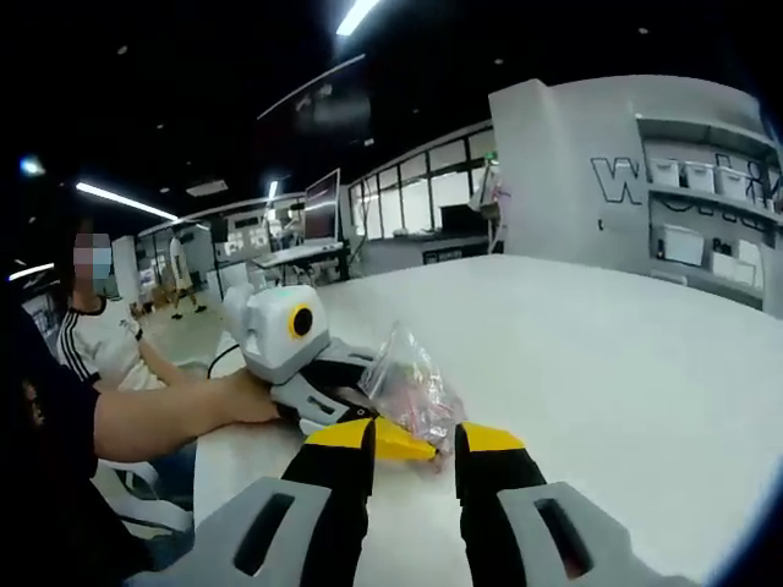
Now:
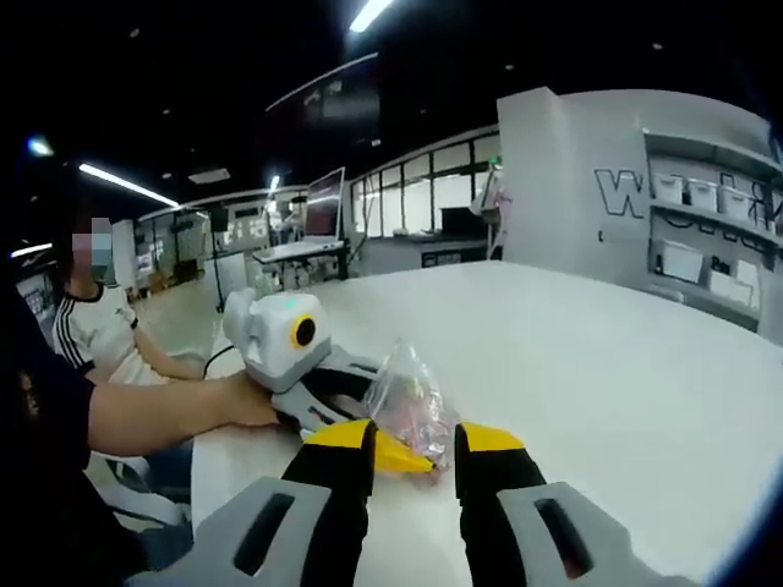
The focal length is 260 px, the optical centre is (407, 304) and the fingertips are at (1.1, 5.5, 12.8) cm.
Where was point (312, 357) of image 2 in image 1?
[311, 349]
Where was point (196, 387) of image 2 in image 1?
[197, 386]
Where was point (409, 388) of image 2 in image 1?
[408, 374]
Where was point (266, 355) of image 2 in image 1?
[264, 346]
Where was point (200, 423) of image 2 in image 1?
[202, 423]
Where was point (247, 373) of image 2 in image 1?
[248, 369]
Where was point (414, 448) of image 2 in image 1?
[414, 432]
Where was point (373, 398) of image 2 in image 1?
[370, 380]
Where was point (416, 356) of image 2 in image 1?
[414, 341]
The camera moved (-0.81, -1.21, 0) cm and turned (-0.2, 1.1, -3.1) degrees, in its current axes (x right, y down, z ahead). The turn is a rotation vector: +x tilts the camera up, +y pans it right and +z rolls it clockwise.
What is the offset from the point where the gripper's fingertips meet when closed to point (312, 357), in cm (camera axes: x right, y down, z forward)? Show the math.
In image 1: (311, 349)
Lens distortion: too large to triangulate
Depth by eye ≈ 20.7 cm
Right of the camera ≈ -8.1 cm
Down from the camera ≈ 4.5 cm
From the fingertips = (right, down, depth) - fingertips = (-8.1, 4.5, 20.7) - (1.1, 5.5, 12.8) = (-9.2, -1.0, 7.9) cm
Would closing now pinch that exact spot? no
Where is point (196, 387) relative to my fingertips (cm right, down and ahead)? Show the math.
In image 1: (197, 386)
Lens distortion: too large to triangulate
Depth by eye ≈ 19.0 cm
Right of the camera ≈ -21.7 cm
Down from the camera ≈ 8.4 cm
From the fingertips = (right, down, depth) - fingertips = (-21.7, 8.4, 19.0) - (1.1, 5.5, 12.8) = (-22.8, 2.9, 6.2) cm
Would closing now pinch that exact spot? no
